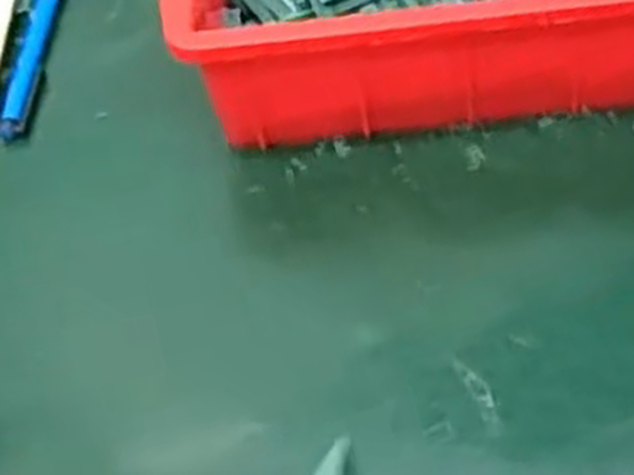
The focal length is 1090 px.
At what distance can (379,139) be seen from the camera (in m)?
0.49

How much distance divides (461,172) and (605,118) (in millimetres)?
71

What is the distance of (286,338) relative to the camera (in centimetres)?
43.8

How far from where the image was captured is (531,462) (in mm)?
387

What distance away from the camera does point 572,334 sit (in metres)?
0.42

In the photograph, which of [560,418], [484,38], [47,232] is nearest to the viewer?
[560,418]

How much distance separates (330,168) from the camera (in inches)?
19.20

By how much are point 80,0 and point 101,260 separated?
164mm

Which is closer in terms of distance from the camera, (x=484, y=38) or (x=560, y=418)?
(x=560, y=418)

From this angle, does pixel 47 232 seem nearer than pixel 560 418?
No

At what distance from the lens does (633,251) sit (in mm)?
435

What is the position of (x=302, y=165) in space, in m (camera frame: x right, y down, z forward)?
(-0.006, -0.033, 0.490)

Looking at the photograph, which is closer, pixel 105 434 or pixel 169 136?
pixel 105 434

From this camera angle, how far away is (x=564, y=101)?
1.559 feet

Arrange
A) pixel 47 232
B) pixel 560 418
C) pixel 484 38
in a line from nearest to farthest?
pixel 560 418
pixel 484 38
pixel 47 232

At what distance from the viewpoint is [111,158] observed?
1.679ft

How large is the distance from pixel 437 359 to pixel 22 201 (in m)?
0.21

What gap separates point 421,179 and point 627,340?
115 mm

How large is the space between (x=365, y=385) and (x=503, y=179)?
11.2 centimetres

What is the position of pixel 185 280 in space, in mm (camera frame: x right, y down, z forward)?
(-53, 17, 468)

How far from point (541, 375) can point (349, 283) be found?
89mm

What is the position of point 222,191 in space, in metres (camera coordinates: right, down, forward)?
(-0.041, -0.021, 0.491)

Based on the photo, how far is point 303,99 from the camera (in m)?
0.47
